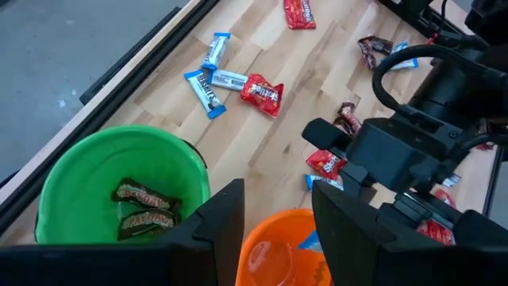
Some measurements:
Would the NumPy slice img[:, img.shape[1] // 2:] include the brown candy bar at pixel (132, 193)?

no

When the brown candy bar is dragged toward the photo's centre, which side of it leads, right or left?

right

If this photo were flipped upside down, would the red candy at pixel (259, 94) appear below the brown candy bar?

yes

